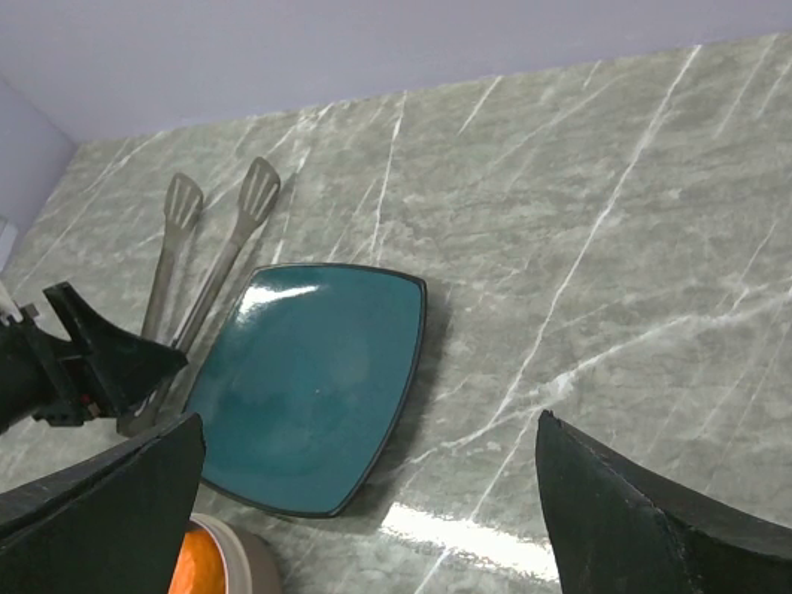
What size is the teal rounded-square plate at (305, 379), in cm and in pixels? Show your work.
True size ≈ 18.6 cm
Opposite edges: (256, 505), (348, 264)
Size in pixels = √((348 − 256)² + (505 − 264)²) = 258 px
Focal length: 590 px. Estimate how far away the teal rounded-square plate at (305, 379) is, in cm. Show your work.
Distance = focal length × true size ÷ size in pixels = 590 × 18.6 ÷ 258 = 42.5 cm
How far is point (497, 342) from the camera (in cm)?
38.1
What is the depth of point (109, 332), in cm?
41.7
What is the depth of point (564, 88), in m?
0.454
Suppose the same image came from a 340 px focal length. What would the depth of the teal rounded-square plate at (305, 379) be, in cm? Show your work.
Distance = focal length × true size ÷ size in pixels = 340 × 18.6 ÷ 258 = 24.5 cm
